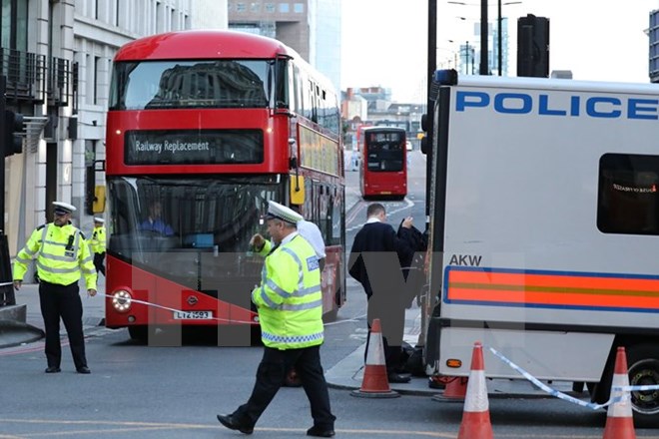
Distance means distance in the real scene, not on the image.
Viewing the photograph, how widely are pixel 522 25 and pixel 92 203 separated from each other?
657 centimetres

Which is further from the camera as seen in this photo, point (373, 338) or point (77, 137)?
point (77, 137)

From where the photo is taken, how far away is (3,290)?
65.0ft

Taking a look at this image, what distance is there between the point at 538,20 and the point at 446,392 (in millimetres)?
4910

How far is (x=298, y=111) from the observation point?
20312 mm

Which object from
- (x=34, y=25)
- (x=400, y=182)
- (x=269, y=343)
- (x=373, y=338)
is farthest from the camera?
(x=400, y=182)

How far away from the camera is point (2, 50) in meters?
33.0

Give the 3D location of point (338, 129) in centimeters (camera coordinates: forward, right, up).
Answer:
(2764, 18, 172)

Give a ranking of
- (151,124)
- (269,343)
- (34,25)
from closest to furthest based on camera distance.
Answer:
(269,343) → (151,124) → (34,25)

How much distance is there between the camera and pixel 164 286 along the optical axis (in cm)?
1920

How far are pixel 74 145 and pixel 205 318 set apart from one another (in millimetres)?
23751

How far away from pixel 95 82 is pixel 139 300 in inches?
1138

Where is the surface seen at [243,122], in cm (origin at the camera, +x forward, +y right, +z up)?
(1897, -113, 127)

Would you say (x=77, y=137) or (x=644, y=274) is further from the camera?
(x=77, y=137)

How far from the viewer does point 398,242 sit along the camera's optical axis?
47.3 feet

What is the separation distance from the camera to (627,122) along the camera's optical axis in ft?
38.6

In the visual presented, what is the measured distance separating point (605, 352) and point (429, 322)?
145 centimetres

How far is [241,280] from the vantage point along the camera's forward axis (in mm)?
19172

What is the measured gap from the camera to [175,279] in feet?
62.9

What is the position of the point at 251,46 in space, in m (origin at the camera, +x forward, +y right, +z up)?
(19.52, -1.06, 2.33)

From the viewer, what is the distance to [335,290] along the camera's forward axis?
2500 cm

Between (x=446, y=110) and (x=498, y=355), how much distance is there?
2.03m

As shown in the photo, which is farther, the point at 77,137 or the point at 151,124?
the point at 77,137
